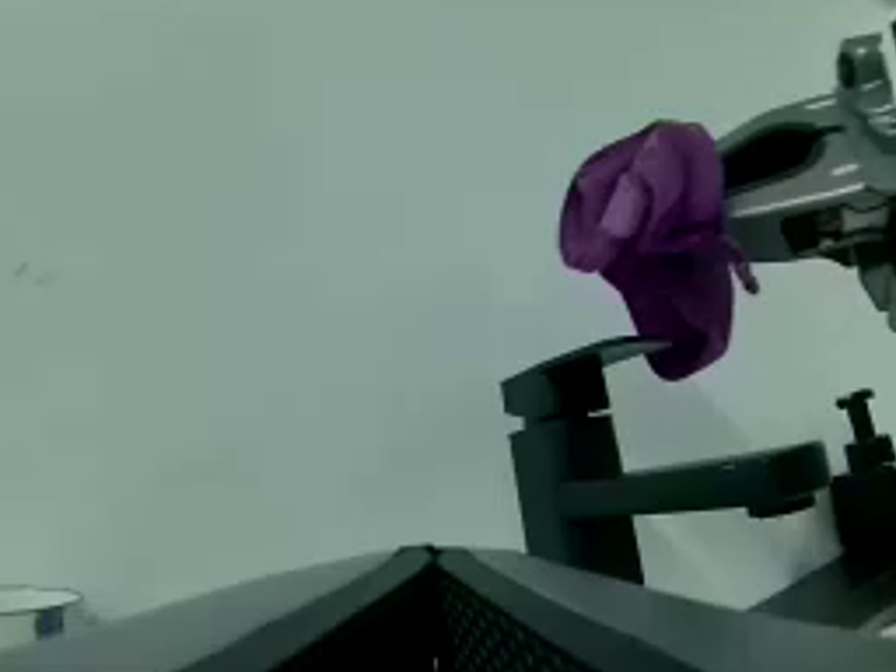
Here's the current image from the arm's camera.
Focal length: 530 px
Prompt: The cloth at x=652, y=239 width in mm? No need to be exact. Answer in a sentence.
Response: I'd put it at 67 millimeters.

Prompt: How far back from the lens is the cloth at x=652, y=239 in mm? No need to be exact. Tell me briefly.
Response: 221 millimeters, roughly.

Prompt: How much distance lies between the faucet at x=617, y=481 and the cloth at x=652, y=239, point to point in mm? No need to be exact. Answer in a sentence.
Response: My estimate is 105 millimeters.

